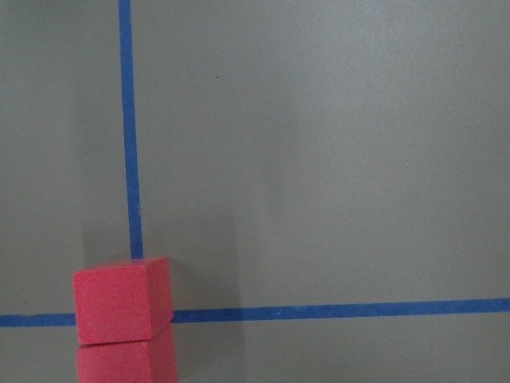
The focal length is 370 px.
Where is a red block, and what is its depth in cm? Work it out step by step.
Location: (123, 298)
Endpoints: (75, 305), (171, 297)
Apparent size = sqrt((171 - 75)^2 + (305 - 297)^2) = 96 px
Real size: about 6.7 cm
Depth = focal length * real size / apparent size = 370 * 6.7 / 96 = 25.8 cm
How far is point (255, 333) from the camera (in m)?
0.286
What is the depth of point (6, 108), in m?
0.310
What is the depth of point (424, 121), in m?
0.282
